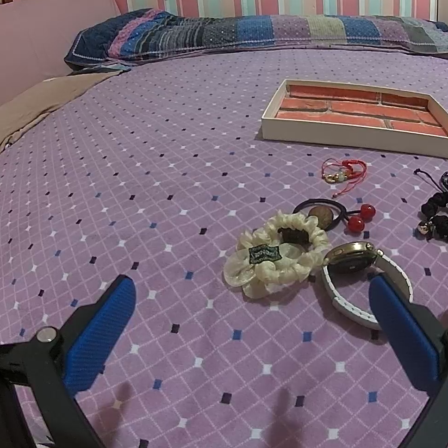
In pixel coordinates, is x of the cream scrunchie near (264, 264) minus x of the white-strapped watch near (348, 258) negative or positive?
Negative.

Would the white-strapped watch near (348, 258) be in the half of this photo touching the neighbouring image if the neighbour went on the left?
No.

